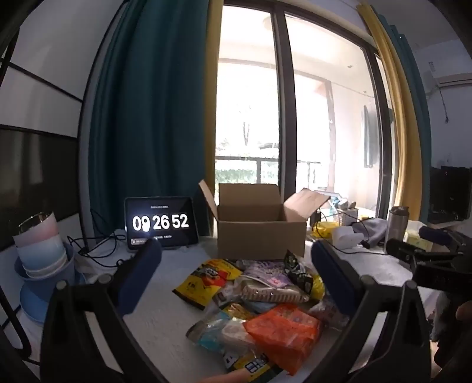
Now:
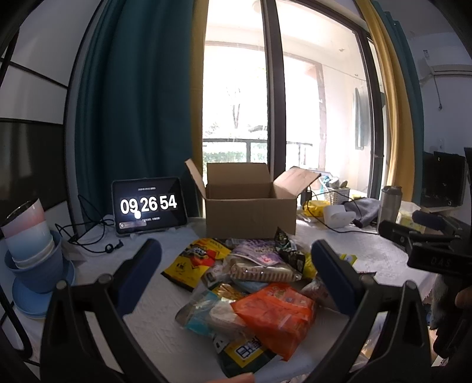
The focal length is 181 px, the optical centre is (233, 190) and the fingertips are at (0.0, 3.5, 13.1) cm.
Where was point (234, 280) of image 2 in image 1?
[245, 300]
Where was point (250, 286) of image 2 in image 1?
[259, 306]
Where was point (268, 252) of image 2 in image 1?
[278, 274]
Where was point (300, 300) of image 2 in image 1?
[306, 320]
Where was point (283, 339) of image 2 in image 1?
[289, 356]
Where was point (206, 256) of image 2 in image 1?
[218, 276]
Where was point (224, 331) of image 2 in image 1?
[235, 348]
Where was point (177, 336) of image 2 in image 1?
[188, 351]
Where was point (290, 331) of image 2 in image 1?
[297, 349]
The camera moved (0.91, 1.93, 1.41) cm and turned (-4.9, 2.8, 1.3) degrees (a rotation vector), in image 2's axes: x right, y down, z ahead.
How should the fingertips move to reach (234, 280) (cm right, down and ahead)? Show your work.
Match in image 1: (245, 300)
Lens distortion: too large to triangulate
Depth ≈ 29.8 cm
Right of the camera ≈ 0.3 cm
Down from the camera ≈ 16.3 cm
Offset = (right, down, depth) - fingertips = (0.3, 16.3, 29.8) - (0.0, 3.5, 13.1) = (0.3, 12.8, 16.7) cm
Would the fingertips close on that exact spot? no
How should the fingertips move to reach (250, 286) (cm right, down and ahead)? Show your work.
Match in image 1: (259, 306)
Lens distortion: too large to triangulate
Depth ≈ 28.3 cm
Right of the camera ≈ 3.0 cm
Down from the camera ≈ 16.9 cm
Offset = (right, down, depth) - fingertips = (3.0, 16.9, 28.3) - (0.0, 3.5, 13.1) = (3.0, 13.4, 15.2) cm
Would the fingertips close on that exact spot? no
